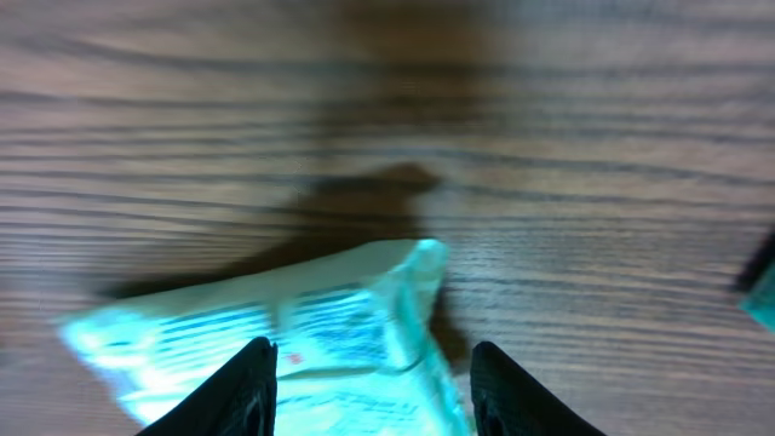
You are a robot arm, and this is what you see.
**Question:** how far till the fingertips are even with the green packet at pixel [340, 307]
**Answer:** about 8 mm

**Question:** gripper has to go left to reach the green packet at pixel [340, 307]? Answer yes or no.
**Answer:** yes

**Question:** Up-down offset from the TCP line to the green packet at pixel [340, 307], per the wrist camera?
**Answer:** 9 mm up

